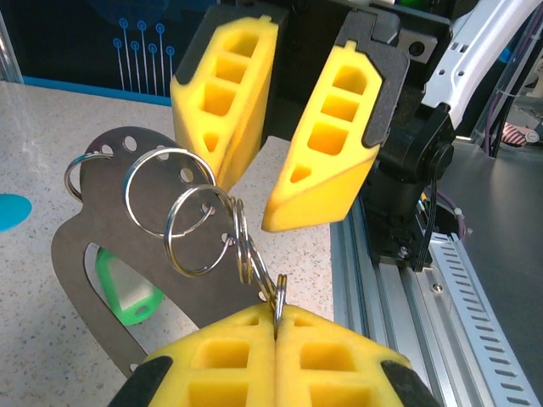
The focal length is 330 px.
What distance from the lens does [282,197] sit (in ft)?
0.301

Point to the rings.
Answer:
(241, 248)

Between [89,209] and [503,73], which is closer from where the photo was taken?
[89,209]

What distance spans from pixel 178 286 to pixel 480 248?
1.373 ft

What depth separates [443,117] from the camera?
1.092 feet

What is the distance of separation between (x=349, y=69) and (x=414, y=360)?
0.887 ft

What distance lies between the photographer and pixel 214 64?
10.5 cm

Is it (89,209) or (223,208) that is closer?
(223,208)

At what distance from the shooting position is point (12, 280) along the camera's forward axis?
0.301 m

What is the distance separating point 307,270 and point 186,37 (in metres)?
0.536

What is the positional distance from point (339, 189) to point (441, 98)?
0.998 feet

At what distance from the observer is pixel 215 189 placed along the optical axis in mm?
91

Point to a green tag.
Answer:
[127, 292]

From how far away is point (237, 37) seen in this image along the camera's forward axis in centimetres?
11.0

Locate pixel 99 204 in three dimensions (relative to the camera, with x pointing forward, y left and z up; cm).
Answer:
(12.4, 6.5, -0.1)

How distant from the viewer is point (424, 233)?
0.397 meters

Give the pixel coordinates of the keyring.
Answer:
[169,233]

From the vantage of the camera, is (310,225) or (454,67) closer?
(310,225)

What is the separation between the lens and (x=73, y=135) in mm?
525

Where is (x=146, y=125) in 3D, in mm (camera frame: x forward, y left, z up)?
(581, 221, 138)
